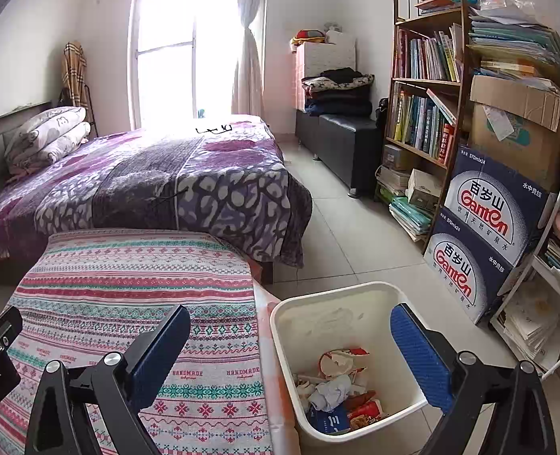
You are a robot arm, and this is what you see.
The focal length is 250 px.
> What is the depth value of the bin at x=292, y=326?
Looks like 37.2 cm.
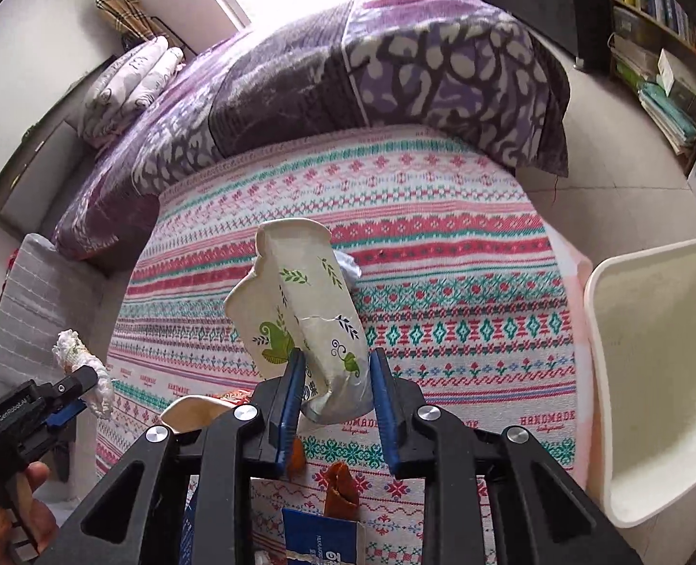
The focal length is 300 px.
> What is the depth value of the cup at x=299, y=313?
Looks like 11.6 cm.
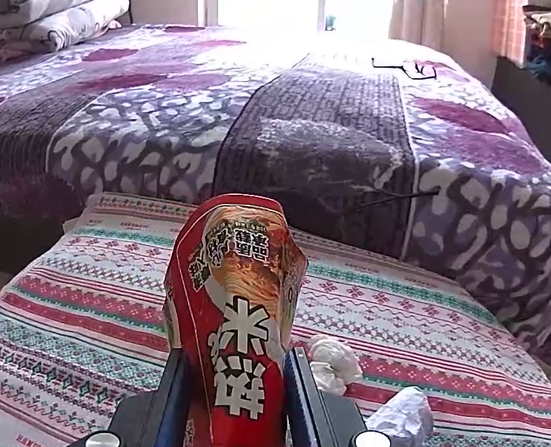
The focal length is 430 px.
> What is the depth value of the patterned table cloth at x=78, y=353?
Looks like 33.9 cm.
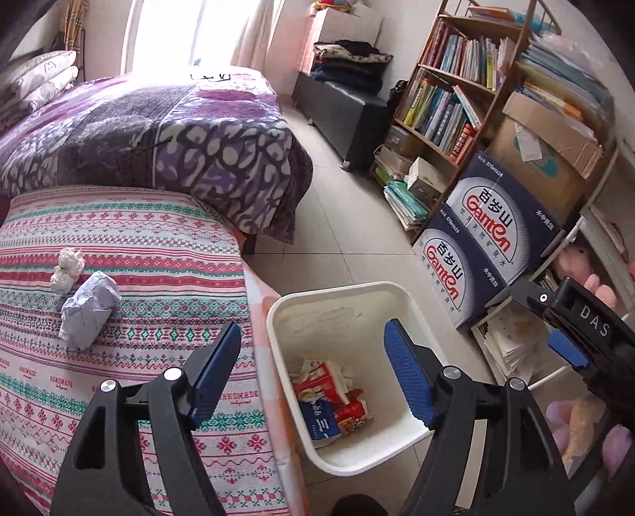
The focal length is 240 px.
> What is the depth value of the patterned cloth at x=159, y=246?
Looks like 27.9 cm.
